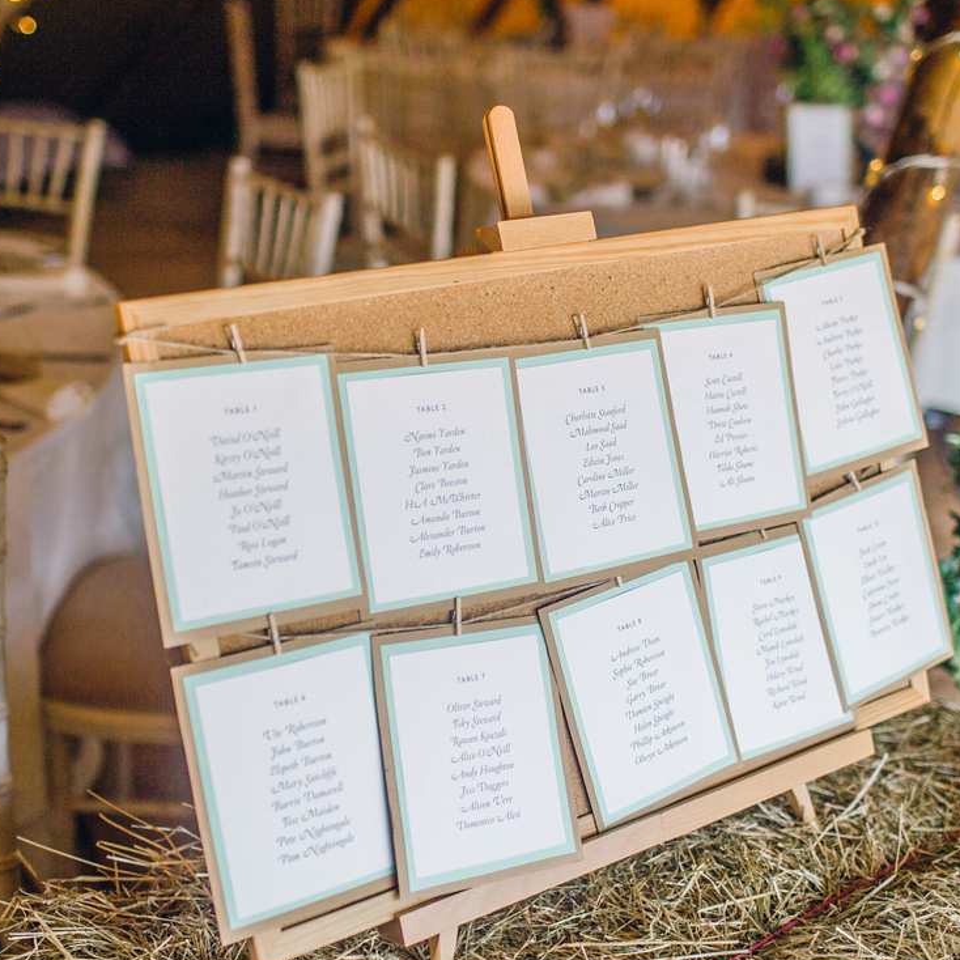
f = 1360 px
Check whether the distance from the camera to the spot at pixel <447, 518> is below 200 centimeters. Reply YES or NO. YES
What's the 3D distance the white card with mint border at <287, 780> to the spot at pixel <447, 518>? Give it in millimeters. I'd say 222 millimeters.
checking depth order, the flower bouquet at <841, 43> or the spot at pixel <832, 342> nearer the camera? The spot at pixel <832, 342> is closest.
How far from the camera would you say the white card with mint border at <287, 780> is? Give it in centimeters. Around 96.8 centimeters.
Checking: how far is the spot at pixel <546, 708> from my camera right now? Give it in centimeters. The camera is 104.4 centimeters from the spot at pixel <546, 708>.
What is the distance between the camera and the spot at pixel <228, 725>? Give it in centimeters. It's roughly 95.4 centimeters from the lens.
